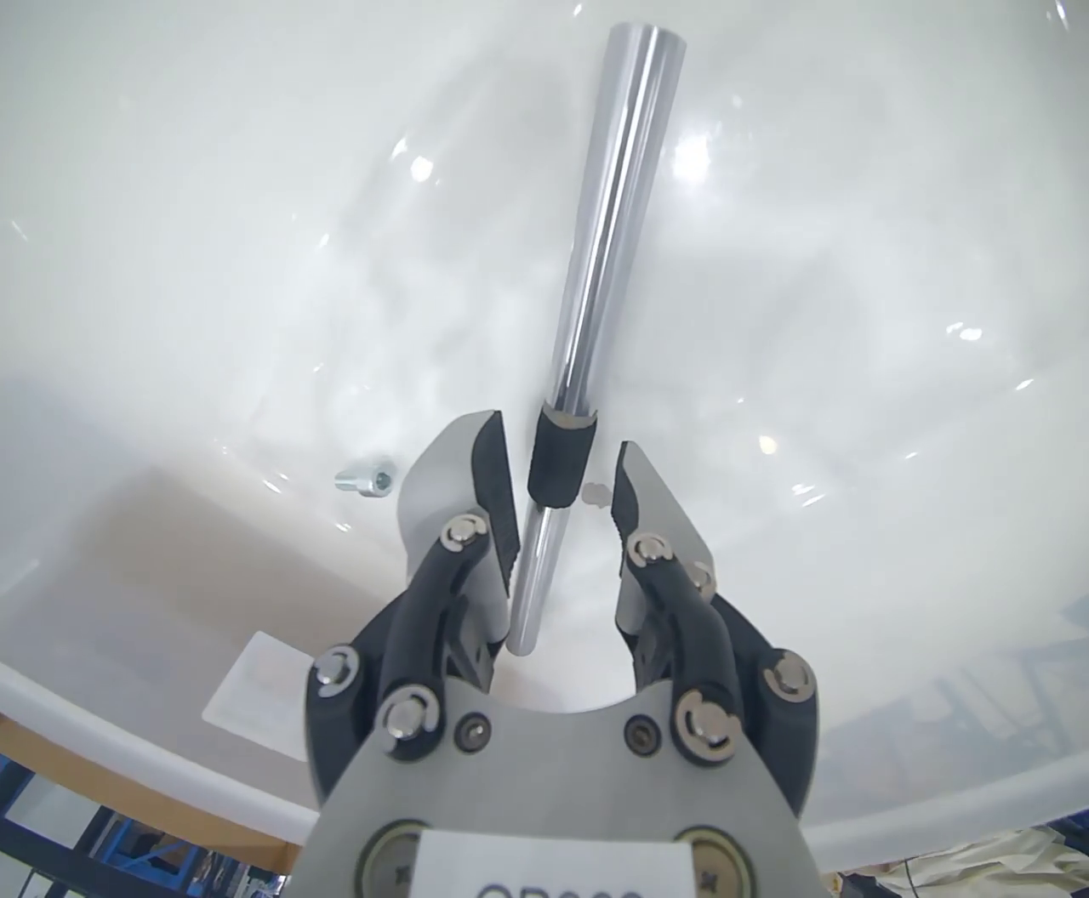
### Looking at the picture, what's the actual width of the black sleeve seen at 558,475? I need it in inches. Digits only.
0.7

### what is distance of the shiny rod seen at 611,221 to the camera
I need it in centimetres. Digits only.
10.5

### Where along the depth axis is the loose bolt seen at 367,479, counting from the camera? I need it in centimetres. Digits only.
16.2

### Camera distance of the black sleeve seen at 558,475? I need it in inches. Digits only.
5.4

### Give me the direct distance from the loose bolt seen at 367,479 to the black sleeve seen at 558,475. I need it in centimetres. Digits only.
7.9

